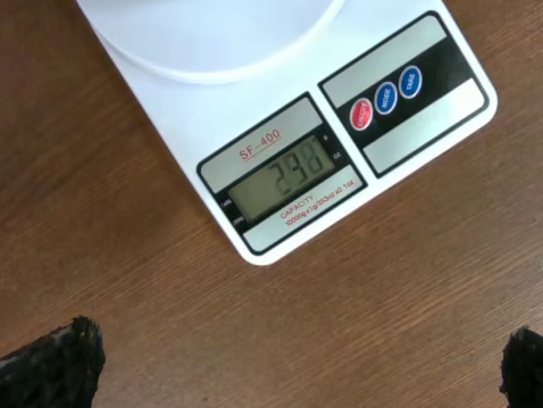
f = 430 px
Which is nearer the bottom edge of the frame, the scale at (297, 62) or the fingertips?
the fingertips

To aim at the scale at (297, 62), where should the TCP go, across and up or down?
0.006 m left, 0.039 m up

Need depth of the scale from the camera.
about 0.210 m

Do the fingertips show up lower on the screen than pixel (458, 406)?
no

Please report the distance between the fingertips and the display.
about 0.129 m

